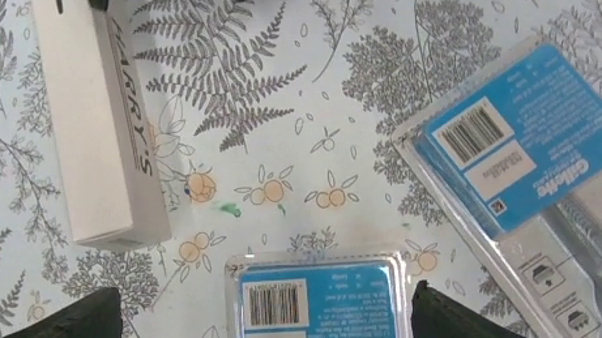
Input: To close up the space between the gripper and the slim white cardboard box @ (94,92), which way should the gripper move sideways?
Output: Left
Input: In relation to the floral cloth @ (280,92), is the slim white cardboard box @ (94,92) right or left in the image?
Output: Left
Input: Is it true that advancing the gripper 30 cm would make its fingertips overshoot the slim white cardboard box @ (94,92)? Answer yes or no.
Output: Yes
